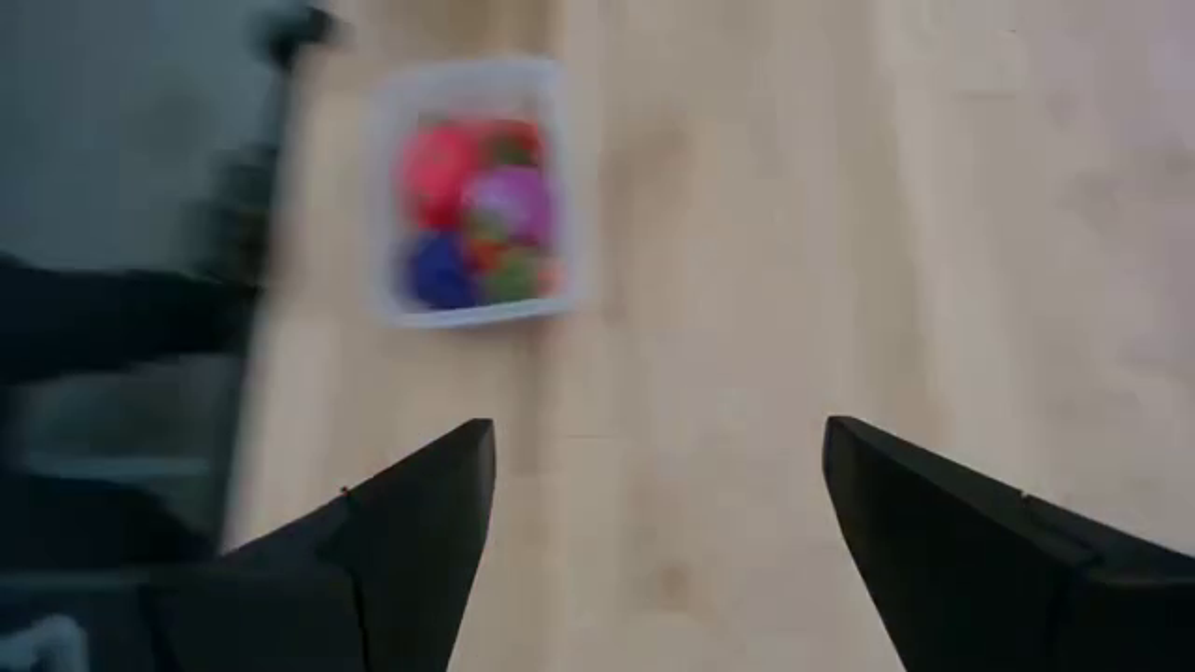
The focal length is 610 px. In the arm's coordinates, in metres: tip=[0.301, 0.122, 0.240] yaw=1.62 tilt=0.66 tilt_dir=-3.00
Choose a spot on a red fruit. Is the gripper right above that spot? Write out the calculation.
Red fruit: pixel (441, 152)
Spot straight below the gripper: (651, 498)
Error right in the picture ≈ -0.118 m
Error up in the picture ≈ 0.194 m
Picture right, in the arm's axes = (cos(yaw), sin(yaw)) = (cos(1.62), sin(1.62)) = (-0.049, 0.999)
Picture up, in the arm's axes = (-sin(yaw), cos(yaw)) = (-0.999, -0.049)
Move = error right * picture right + error up * picture up = -0.118 * (-0.049, 0.999) + 0.194 * (-0.999, -0.049) = (-0.188, -0.127) m
Goal = tip + move = (0.301, 0.122) + (-0.188, -0.127) = (0.113, -0.005) m
Distance to move = sqrt((-0.188)^2 + (-0.127)^2) = 0.227 m
Lined up (within 0.02 m)? 0.227 >= 0.02, so no
